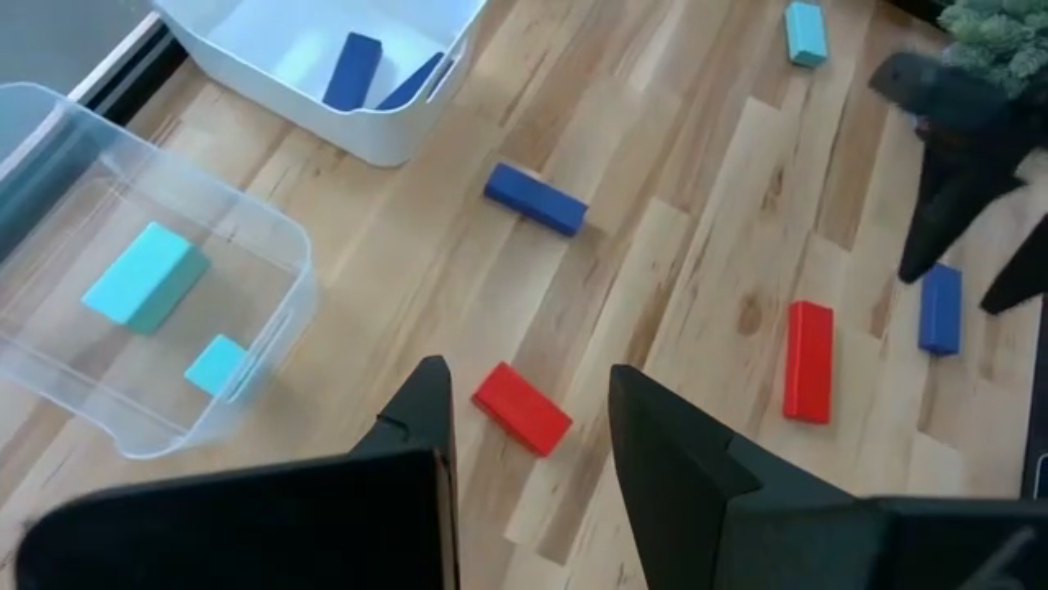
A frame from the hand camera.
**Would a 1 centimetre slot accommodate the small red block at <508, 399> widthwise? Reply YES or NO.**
NO

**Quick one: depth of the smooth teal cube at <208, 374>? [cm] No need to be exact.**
Around 30 centimetres

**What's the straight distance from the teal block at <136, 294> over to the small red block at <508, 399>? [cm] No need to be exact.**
Around 23 centimetres

